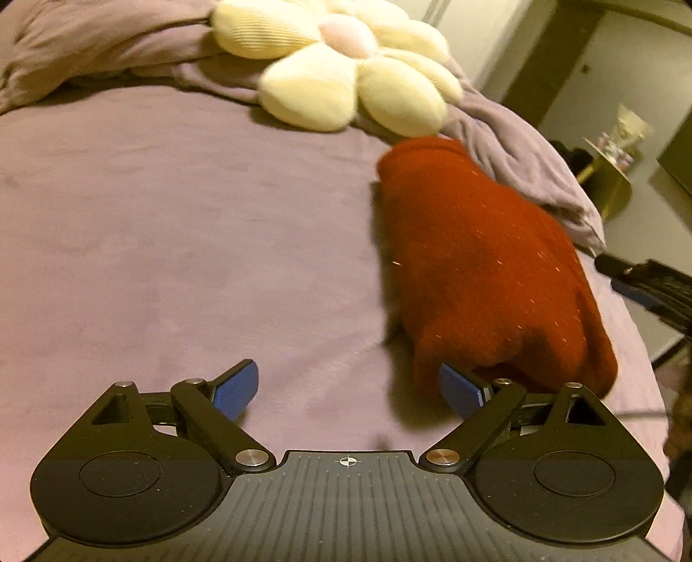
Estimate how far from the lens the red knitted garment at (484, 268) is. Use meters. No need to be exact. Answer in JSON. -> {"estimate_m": 0.18}
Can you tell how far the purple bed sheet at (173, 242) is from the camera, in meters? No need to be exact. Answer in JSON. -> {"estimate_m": 0.23}
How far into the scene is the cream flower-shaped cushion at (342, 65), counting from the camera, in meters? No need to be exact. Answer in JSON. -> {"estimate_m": 0.45}
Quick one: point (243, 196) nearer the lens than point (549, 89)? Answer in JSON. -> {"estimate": true}
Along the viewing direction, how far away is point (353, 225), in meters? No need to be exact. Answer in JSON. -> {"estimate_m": 0.32}
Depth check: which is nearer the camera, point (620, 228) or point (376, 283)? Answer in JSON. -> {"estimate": "point (376, 283)"}
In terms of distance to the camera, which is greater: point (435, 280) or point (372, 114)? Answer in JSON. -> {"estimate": "point (372, 114)"}
